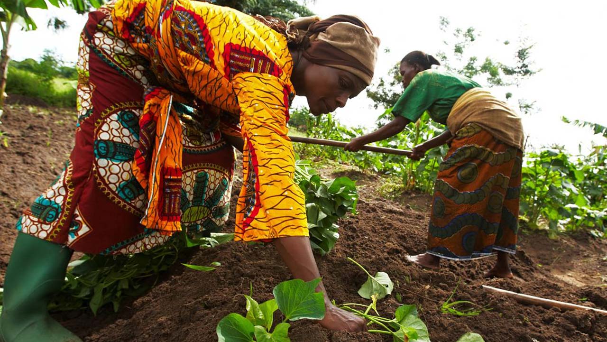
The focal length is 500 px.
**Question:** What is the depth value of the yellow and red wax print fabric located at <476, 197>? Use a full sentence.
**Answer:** The estimated depth of the yellow and red wax print fabric located at <476, 197> from the camera is 2.944m.

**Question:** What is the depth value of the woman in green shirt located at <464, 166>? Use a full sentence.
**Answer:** The estimated depth of the woman in green shirt located at <464, 166> from the camera is 2.952m.

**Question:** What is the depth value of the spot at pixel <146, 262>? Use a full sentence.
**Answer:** The estimated depth of the spot at pixel <146, 262> from the camera is 2.423m.

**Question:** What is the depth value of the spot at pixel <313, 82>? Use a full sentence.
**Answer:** The estimated depth of the spot at pixel <313, 82> from the camera is 1.988m.

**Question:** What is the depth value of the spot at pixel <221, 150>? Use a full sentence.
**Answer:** The estimated depth of the spot at pixel <221, 150> from the camera is 2.538m.

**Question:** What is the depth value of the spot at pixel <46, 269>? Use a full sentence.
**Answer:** The estimated depth of the spot at pixel <46, 269> from the camera is 1.958m.

